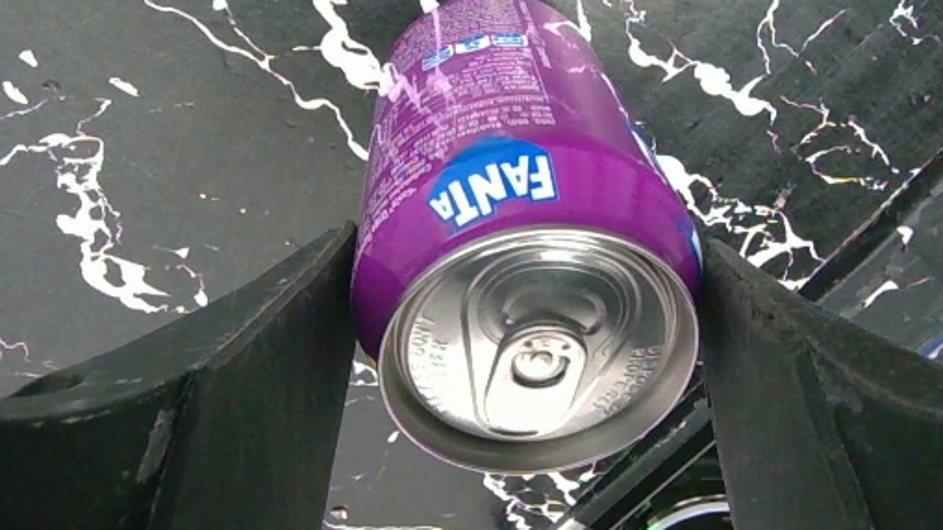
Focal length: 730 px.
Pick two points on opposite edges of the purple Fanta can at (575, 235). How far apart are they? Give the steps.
Actual span ≈ 5.8 cm
Edge pixels: (363, 226), (698, 241)
Apparent span = √((698 - 363)² + (241 - 226)²) = 335 px
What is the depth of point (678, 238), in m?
0.12
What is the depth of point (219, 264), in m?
0.23
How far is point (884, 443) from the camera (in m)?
0.06
